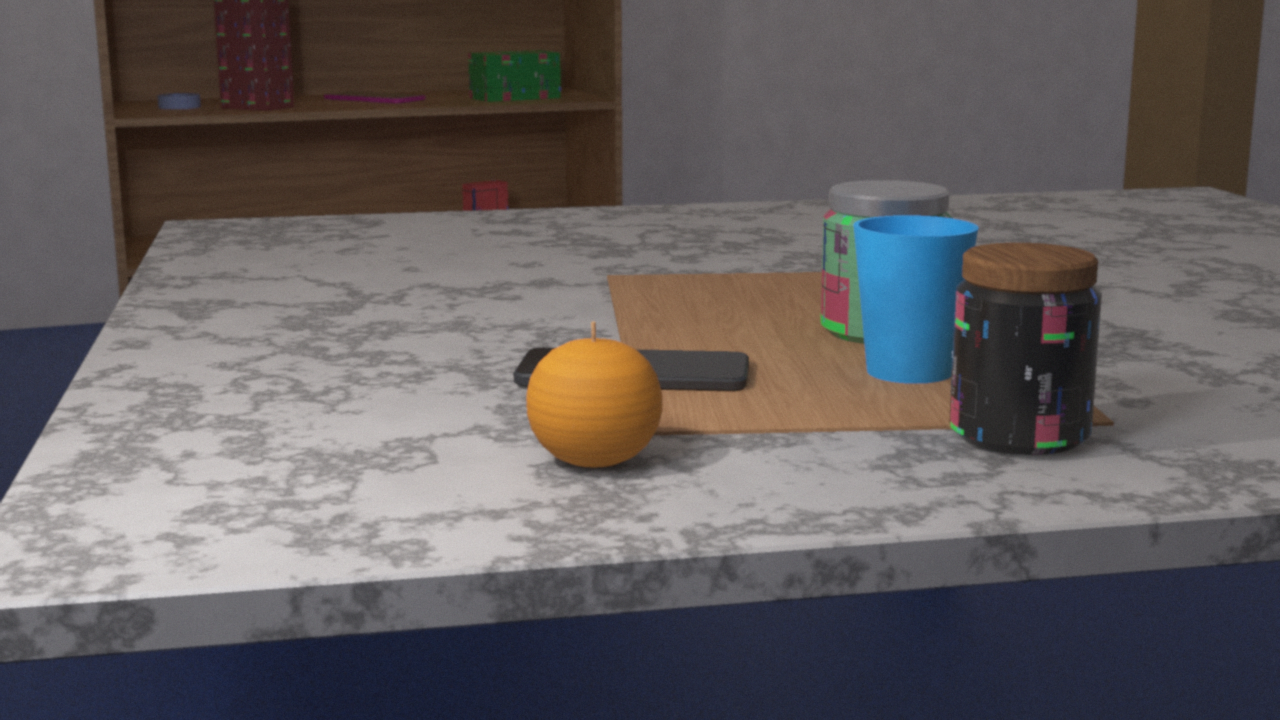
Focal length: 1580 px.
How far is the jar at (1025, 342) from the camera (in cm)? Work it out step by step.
Real size ≈ 11.4 cm
Opposite edges: (1020, 454), (1031, 243)
Apparent size = √((1031 − 1020)² + (454 − 243)²) = 211 px
Depth = focal length × real size / apparent size = 1580 × 11.4 / 211 = 85.4 cm
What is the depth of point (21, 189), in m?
3.86
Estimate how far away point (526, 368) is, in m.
0.98
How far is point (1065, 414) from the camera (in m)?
0.83
